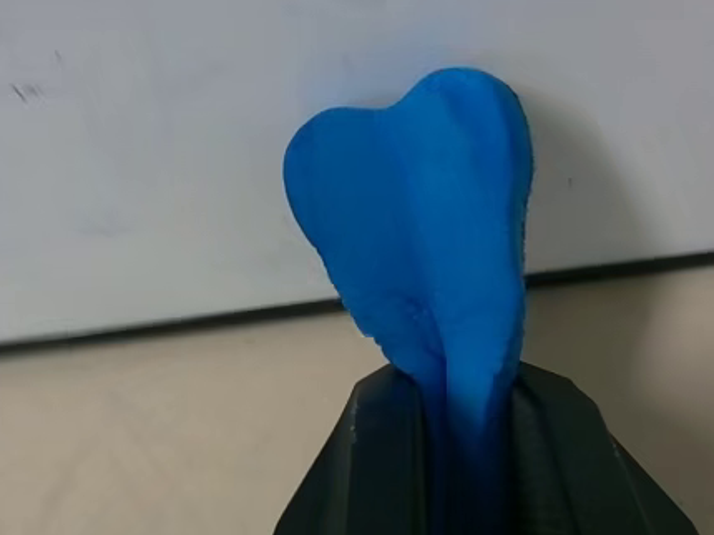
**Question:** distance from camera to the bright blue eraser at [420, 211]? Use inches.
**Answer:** 3.7 inches

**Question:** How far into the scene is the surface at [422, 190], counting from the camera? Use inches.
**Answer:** 3.7 inches

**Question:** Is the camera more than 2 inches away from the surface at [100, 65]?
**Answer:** yes

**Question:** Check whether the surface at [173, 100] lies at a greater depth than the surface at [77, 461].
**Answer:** no

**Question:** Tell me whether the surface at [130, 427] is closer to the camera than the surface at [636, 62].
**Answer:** no

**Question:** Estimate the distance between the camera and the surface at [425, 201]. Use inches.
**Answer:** 3.7 inches

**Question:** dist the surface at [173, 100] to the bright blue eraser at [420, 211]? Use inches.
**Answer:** 1.6 inches

